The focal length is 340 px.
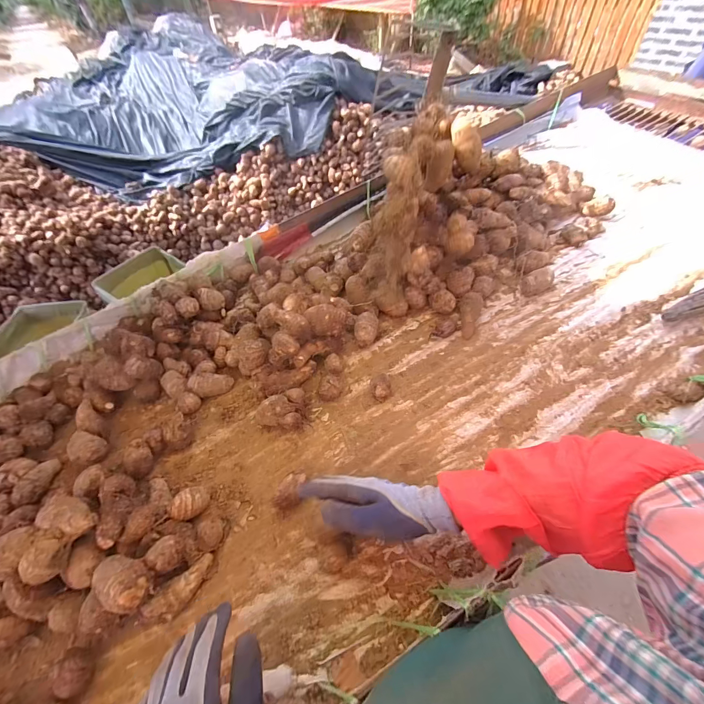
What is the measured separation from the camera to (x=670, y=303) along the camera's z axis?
0.61 meters

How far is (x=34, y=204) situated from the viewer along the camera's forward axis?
1887 millimetres

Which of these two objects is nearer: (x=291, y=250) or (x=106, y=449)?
(x=106, y=449)

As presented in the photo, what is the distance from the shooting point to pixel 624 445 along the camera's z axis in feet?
0.97

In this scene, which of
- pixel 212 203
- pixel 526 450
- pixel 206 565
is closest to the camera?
pixel 526 450

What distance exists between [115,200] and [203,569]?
2.33 metres

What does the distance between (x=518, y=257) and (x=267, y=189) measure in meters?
1.75

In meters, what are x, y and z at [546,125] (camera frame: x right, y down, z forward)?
(0.598, -0.696, 1.056)

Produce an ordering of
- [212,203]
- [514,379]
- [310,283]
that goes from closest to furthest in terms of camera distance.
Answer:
1. [514,379]
2. [310,283]
3. [212,203]

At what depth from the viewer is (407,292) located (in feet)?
2.20

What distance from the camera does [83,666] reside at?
0.40 meters

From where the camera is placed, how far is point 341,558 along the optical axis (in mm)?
418

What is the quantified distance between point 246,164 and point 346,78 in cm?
74.4

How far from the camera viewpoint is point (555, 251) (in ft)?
2.43

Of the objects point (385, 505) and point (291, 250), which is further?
point (291, 250)

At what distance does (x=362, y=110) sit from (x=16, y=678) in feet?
7.90

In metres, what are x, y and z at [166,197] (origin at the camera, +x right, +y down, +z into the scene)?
(-1.106, -0.921, 2.042)

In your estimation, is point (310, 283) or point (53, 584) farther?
point (310, 283)

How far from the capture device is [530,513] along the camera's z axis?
1.044 ft

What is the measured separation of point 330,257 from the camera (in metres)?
0.81

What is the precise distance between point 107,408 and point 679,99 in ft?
5.93

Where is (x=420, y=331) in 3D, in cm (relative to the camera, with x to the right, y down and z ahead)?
(13.1, -3.9, 65.9)

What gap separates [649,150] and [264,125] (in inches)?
74.34
